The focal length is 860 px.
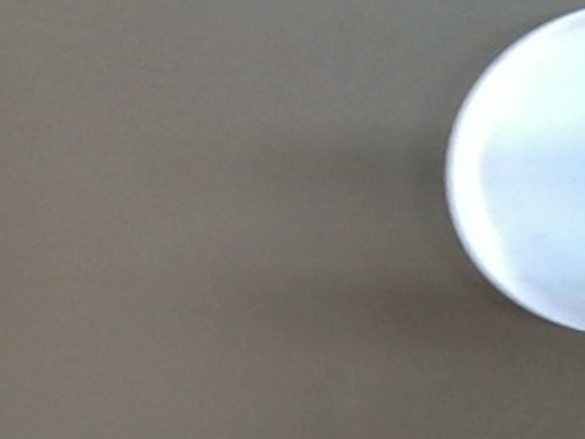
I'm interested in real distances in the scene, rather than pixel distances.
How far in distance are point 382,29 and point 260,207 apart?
0.134m

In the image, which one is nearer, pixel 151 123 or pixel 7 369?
pixel 151 123

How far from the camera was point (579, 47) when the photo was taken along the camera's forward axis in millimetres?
483

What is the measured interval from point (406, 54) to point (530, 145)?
8.8cm

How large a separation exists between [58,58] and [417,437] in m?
0.344

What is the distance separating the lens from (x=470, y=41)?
1.648 feet

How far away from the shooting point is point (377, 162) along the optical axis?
20.93 inches

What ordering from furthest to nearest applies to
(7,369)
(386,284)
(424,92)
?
(7,369) → (386,284) → (424,92)

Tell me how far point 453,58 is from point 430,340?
0.174 metres

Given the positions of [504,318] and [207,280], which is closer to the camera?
[504,318]

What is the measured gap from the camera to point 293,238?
21.87 inches

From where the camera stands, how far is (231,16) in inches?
20.83

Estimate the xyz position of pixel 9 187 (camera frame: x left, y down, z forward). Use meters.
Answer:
(0.202, -0.023, 0.594)

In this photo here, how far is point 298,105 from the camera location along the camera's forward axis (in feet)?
1.751

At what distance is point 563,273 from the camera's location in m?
0.518

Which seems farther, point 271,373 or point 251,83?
point 271,373

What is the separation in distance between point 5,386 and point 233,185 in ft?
0.814

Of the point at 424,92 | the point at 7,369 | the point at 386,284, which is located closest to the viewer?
the point at 424,92

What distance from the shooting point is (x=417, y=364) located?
0.558 meters

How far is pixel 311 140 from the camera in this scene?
537 millimetres

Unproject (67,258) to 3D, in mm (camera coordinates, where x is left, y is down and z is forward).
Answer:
(160, 27, 597)

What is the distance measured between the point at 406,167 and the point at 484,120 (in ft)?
0.177

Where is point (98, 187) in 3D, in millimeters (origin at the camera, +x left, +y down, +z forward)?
(134, -22, 578)
